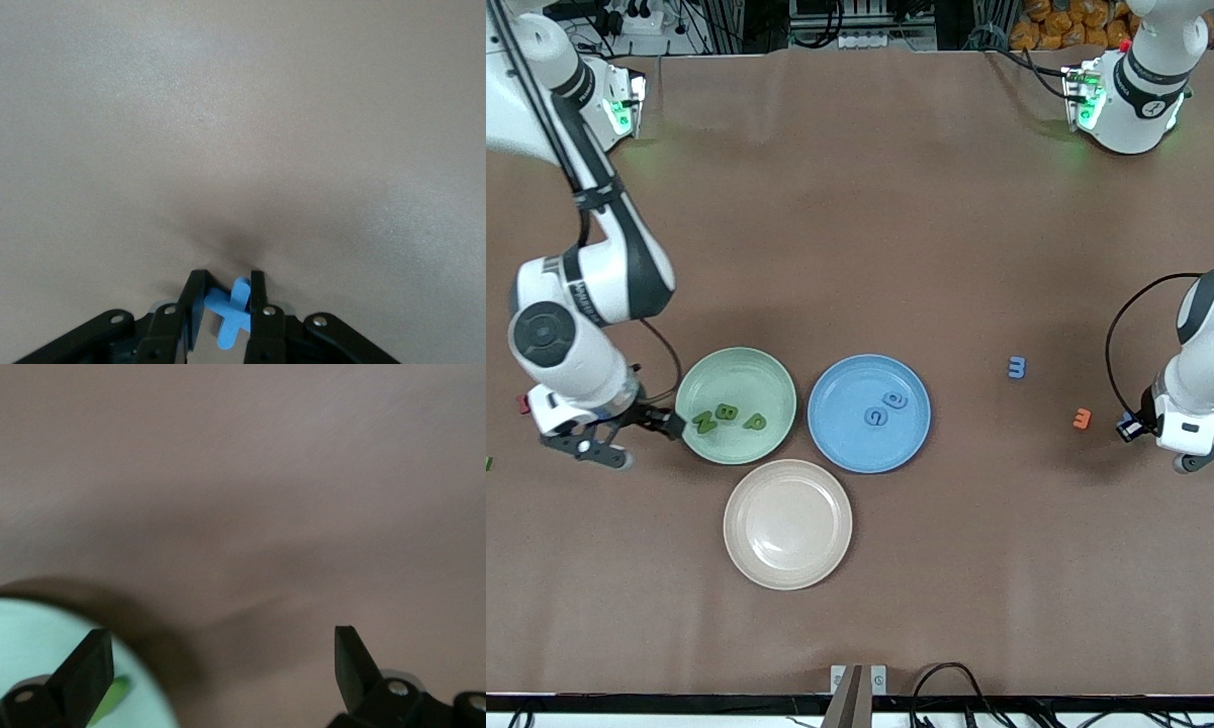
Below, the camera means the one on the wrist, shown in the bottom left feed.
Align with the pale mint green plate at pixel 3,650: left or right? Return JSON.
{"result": "left"}
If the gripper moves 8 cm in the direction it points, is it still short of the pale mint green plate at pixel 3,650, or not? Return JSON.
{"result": false}
